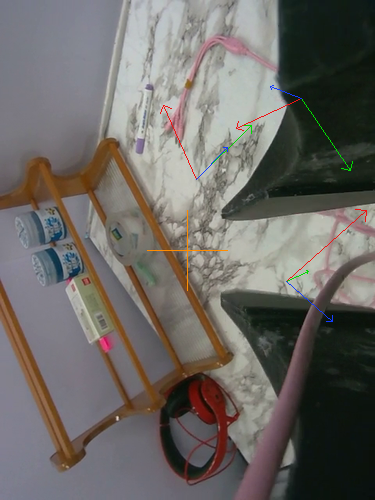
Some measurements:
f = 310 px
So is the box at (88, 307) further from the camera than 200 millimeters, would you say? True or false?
true
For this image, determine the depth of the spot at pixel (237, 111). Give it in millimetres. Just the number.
411
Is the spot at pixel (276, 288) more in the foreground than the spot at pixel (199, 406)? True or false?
true
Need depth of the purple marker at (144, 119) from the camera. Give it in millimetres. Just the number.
545
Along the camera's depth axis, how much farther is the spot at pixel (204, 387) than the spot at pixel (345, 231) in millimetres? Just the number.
250
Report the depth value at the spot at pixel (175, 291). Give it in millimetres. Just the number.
639
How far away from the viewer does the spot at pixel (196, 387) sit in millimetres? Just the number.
603
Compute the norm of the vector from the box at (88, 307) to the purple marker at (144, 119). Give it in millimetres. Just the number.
346
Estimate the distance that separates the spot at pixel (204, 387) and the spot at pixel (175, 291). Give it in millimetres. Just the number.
198
